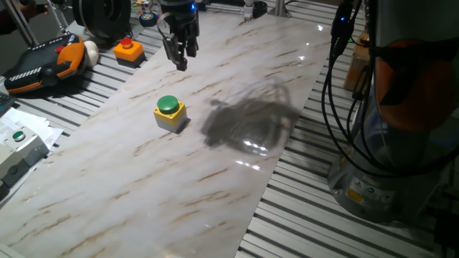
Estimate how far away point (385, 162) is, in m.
0.67
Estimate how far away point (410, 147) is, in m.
0.66
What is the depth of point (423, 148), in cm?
65.8
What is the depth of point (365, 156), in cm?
69.3
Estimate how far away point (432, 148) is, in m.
0.67
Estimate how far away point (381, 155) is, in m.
0.67
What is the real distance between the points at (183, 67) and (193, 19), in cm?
12.0
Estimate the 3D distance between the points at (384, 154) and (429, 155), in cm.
9.1
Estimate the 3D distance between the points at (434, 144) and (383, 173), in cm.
11.7
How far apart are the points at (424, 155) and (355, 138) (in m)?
0.14
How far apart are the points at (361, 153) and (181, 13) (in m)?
0.49
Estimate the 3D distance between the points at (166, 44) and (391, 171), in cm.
55.1
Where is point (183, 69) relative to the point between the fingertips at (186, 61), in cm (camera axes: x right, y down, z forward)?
-0.3, 2.4, -3.2
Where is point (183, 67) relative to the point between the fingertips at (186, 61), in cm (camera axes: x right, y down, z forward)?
-0.4, 2.0, -3.8
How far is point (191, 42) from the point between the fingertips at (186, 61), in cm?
5.0
